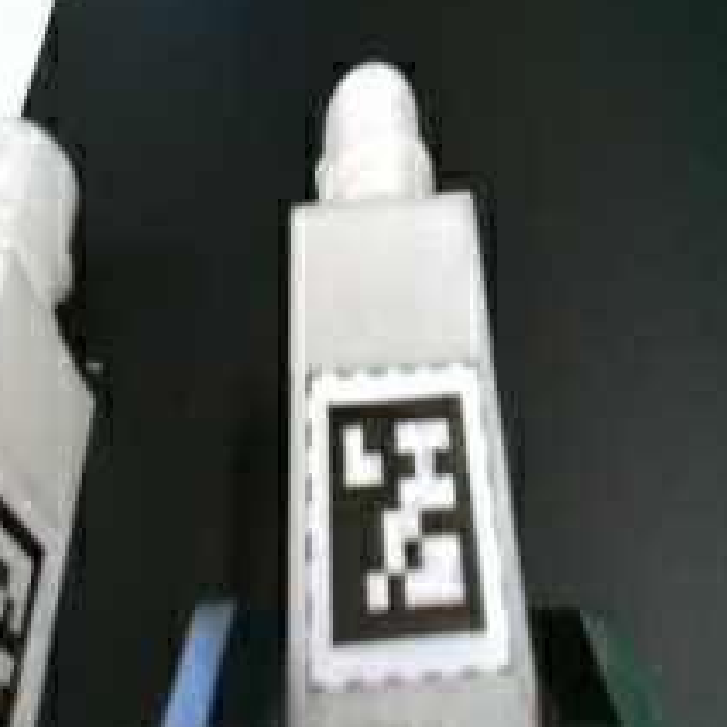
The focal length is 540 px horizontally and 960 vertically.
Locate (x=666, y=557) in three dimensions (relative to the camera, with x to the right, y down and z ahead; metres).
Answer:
(0.056, 0.020, 0.101)

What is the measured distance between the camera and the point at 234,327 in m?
0.124

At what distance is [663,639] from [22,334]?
0.117 m

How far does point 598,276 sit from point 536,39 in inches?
1.83

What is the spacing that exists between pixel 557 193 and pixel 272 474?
0.077 metres

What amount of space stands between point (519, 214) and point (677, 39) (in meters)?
0.056

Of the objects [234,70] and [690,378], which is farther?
[234,70]

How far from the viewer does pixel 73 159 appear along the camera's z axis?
145 mm

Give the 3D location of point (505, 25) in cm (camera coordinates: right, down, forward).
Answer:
(3.9, -5.3, 15.0)

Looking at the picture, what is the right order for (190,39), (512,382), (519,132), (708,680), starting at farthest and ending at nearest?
(190,39), (519,132), (512,382), (708,680)

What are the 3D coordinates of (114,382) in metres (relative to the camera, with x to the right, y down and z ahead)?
(-0.055, 0.002, 0.121)

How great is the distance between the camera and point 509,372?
116mm

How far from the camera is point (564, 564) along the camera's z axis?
0.334 feet

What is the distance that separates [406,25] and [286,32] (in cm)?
3.4

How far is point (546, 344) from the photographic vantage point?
0.117m

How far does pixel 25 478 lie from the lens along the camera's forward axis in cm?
9.6

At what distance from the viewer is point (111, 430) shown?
0.118m

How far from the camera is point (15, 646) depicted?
9.3 cm

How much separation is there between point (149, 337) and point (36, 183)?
0.093ft

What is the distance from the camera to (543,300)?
12.1 centimetres

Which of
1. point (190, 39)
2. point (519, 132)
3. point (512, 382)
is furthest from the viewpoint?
point (190, 39)

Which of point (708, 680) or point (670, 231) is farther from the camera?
point (670, 231)

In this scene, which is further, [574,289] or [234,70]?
[234,70]
